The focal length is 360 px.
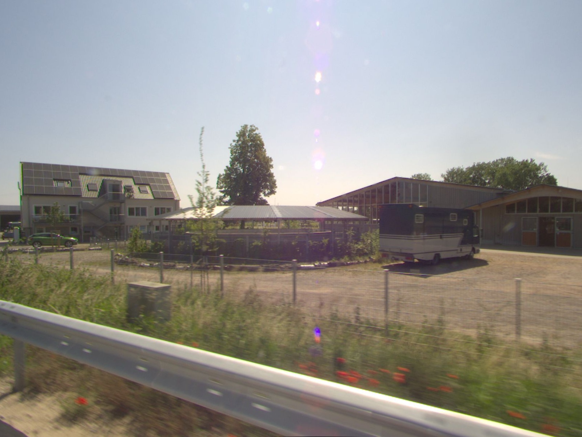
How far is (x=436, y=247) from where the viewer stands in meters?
21.5

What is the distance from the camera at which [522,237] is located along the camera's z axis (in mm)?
32649

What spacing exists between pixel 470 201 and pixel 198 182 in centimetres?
3375

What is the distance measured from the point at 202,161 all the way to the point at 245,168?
3498 cm

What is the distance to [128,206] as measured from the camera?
54.4 metres

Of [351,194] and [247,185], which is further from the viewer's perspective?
[351,194]

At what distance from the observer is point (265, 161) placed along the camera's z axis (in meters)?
47.0

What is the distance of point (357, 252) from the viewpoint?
28159mm

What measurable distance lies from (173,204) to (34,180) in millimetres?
17680

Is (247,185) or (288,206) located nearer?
(288,206)

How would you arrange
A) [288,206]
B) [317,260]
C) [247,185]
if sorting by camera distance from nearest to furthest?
[317,260] → [288,206] → [247,185]

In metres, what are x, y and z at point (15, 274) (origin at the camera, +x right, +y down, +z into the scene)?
(-7.93, 1.55, 10.83)

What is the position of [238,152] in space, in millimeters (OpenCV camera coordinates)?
(-6698, -8161, 47032)

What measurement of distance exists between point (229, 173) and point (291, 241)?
2434cm

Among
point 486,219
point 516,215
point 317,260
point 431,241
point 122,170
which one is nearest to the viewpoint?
point 431,241

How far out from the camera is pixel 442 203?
39802 millimetres

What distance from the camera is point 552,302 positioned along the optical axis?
12292 mm

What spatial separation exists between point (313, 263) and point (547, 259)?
56.3 feet

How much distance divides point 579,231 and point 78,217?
56818mm

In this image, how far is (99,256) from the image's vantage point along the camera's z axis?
28978 mm

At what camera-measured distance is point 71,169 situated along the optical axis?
54243mm

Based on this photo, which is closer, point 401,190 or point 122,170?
point 401,190

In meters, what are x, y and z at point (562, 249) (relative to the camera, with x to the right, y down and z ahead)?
(23.78, 2.59, 29.68)
